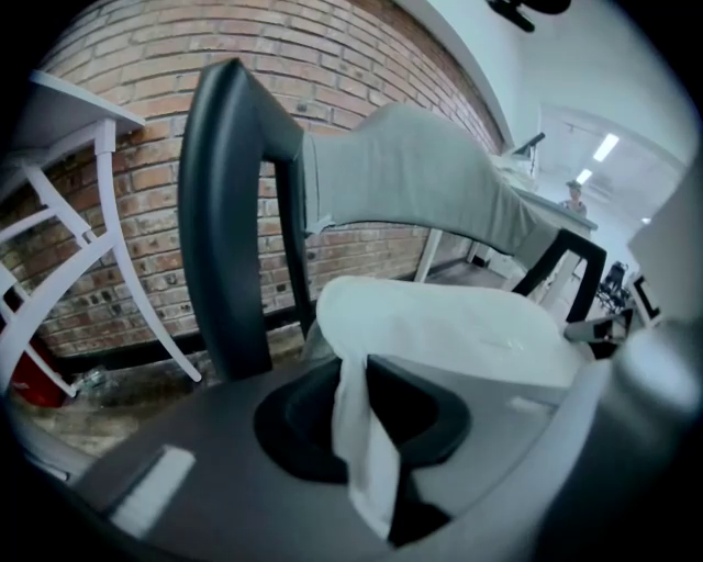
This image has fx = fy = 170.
<question>Which is farther from the spot the photo was taken from, the spot at pixel (x=328, y=245) or the spot at pixel (x=389, y=184)?</question>
<answer>spot at pixel (x=328, y=245)</answer>
<question>Which is farther from the spot the photo was taken from, the spot at pixel (x=456, y=182) or the spot at pixel (x=361, y=154)?</question>
<answer>spot at pixel (x=456, y=182)</answer>
<question>Which is farther from the spot the photo was taken from, the spot at pixel (x=484, y=205) or the spot at pixel (x=278, y=334)?</question>
<answer>spot at pixel (x=278, y=334)</answer>
<question>What is the distance between the camera and the spot at pixel (x=379, y=266) in centimetres? Digits only.</question>
<answer>86.9</answer>
<question>What's the distance between the spot at pixel (x=361, y=154) and the spot at pixel (x=484, y=205) in centimetres? Digits only.</question>
<answer>29.8</answer>
